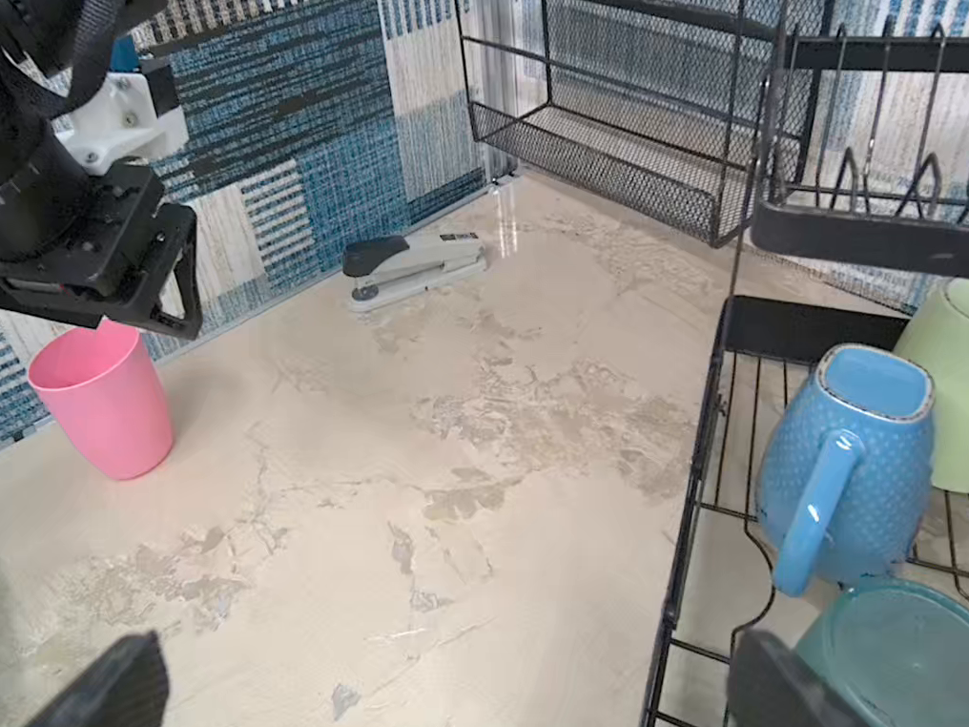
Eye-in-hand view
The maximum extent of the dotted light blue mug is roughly 12.2 cm.
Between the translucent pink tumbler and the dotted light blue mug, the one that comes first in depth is the dotted light blue mug.
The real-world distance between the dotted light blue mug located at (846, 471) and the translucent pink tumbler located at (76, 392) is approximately 48.7 cm.
